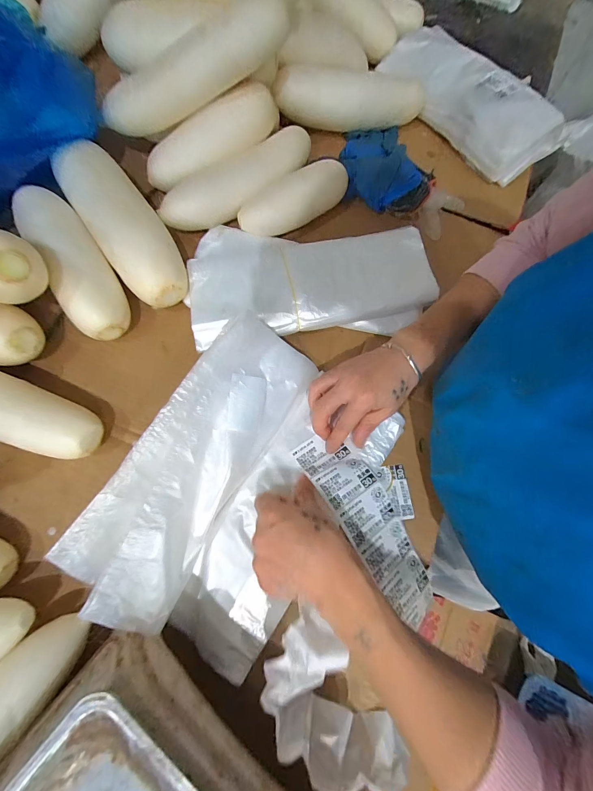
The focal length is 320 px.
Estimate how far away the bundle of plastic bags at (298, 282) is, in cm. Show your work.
Opposite edges: (189, 291), (432, 270)
True size ≈ 32.2 cm
Size in the image = sqrt((432 - 189)^2 + (291 - 270)^2) = 244 px
Depth = focal length * true size / size in the image = 320 * 32.2 / 244 = 42.2 cm
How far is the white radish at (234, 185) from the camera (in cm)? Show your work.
Opposite edges: (162, 220), (311, 144)
True size ≈ 22.6 cm
Size in the image = sqrt((311 - 162)^2 + (220 - 144)^2) = 167 px
Depth = focal length * true size / size in the image = 320 * 22.6 / 167 = 43.3 cm
